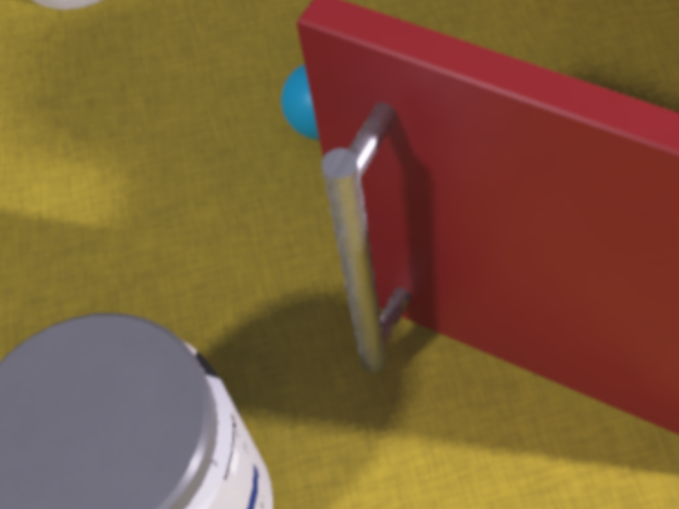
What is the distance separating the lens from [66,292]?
0.476 metres

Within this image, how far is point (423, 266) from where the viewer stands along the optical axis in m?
0.394

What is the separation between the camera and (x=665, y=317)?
0.335 meters

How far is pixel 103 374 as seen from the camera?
32.9cm
